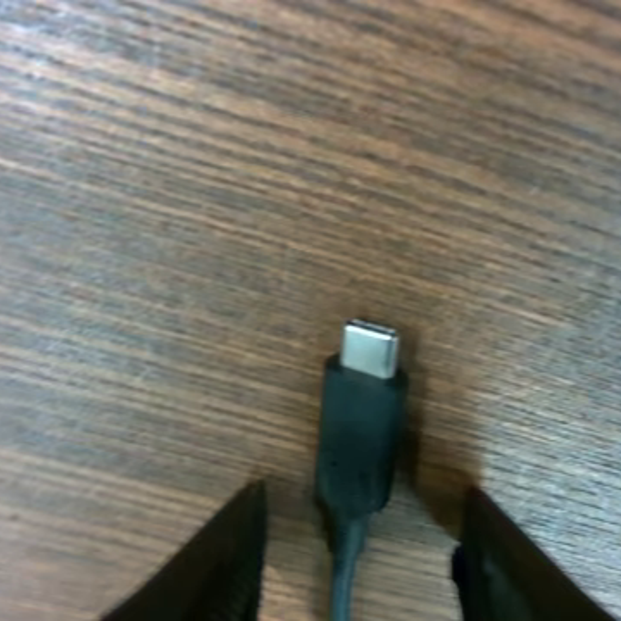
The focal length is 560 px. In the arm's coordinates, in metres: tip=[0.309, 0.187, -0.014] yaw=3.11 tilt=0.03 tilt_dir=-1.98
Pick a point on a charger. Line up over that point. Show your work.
Charger: pixel (363, 439)
Spot straight below the gripper: (361, 514)
Gap right in the image ≈ 0.000 m
Gap up in the image ≈ 0.020 m
Image right, in the arm's axes = (cos(yaw), sin(yaw)) = (cos(3.11), sin(3.11)) = (-1.000, 0.032)
Image up, in the arm's axes = (-sin(yaw), cos(yaw)) = (-0.032, -1.000)
Move = gap right × image right + gap up × image up = 0.000 × (-1.000, 0.032) + 0.020 × (-0.032, -1.000) = (-0.001, -0.020) m
Target = tip + move = (0.309, 0.187) + (-0.001, -0.020) = (0.308, 0.167) m
Distance to move = √((-0.001)² + (-0.020)²) = 0.02002 m
Already lined up (within 0.02 m)? 0.02002 ≥ 0.02, so no
